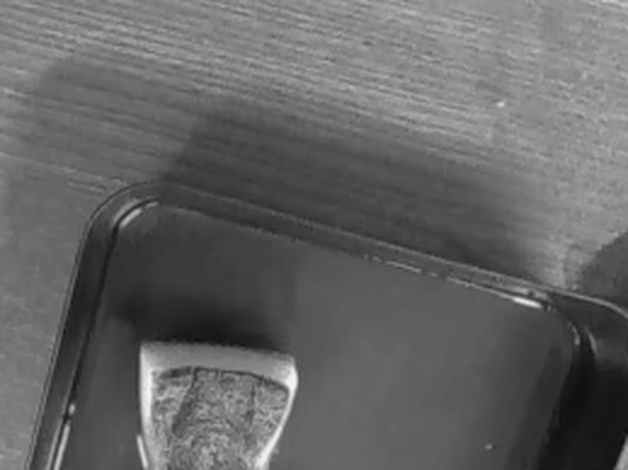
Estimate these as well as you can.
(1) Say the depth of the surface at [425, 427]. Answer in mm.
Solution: 303
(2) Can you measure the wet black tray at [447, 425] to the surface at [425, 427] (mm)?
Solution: 8
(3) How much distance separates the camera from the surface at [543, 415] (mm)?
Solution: 308
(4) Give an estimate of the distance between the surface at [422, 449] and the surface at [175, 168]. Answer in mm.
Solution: 140
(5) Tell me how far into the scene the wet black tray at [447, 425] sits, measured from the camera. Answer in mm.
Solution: 304
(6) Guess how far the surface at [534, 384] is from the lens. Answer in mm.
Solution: 306
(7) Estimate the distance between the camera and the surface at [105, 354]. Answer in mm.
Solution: 285
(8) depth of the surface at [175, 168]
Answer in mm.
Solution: 287
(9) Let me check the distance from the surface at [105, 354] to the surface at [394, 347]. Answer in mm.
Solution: 107
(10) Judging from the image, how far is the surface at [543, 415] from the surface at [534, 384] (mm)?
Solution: 13
